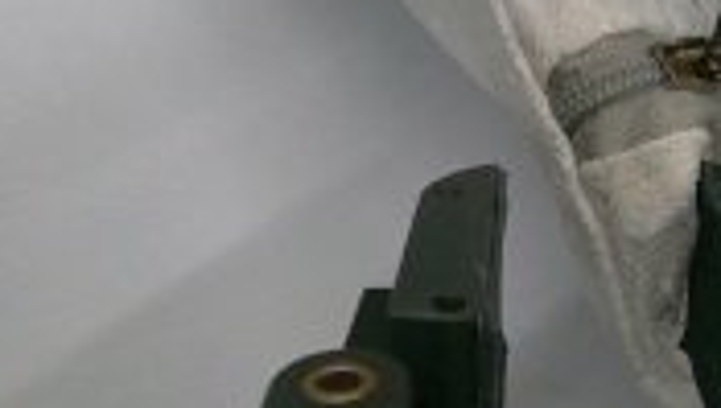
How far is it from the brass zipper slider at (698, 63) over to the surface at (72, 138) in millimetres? Roughly 105 mm.
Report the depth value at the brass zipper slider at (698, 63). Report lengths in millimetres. That's 97 mm.
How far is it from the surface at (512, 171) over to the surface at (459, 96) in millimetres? It comes to 18 mm.
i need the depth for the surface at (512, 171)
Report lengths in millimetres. It's about 158 mm away.
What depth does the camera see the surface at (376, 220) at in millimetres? Looks like 152 mm.
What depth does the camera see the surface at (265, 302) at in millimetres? About 145 mm.
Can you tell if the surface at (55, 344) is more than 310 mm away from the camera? no
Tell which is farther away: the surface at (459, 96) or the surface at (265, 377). The surface at (459, 96) is the farther one.
